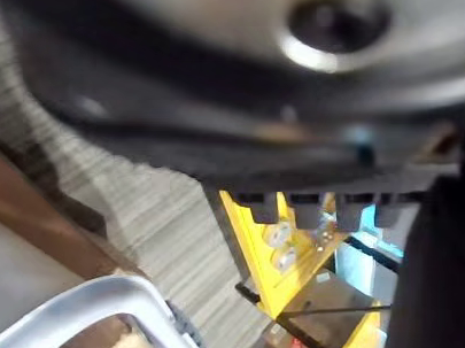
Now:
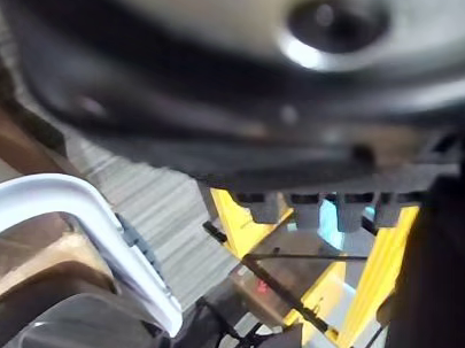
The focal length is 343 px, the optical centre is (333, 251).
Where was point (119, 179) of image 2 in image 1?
[156, 252]
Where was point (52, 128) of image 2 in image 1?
[93, 211]
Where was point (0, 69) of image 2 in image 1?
[46, 164]
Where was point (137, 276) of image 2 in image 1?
out of view
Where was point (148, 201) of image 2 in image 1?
[183, 270]
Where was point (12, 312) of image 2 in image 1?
out of view
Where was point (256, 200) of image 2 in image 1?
on the gripper
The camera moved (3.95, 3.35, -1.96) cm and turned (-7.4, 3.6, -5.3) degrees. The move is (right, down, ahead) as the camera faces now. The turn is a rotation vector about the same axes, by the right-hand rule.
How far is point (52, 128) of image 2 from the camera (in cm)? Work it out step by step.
Same point in image 1: (93, 211)
Lens distortion: small
Corrected for the turn = (93, 211) rotated by (7.4, -3.6, 5.3) degrees = (59, 137)
Shift in y = 137 - 128 = 9 px, too small to triangulate
Depth ~ 75.9 cm
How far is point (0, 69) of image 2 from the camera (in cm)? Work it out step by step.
Same point in image 1: (46, 164)
Lens distortion: too large to triangulate
Depth ~ 62.9 cm
